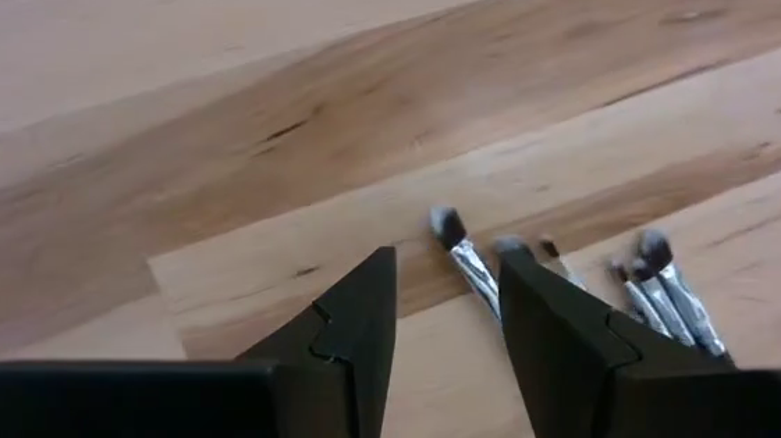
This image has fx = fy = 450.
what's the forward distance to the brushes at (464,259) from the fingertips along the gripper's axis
That'd be 0.033 meters.

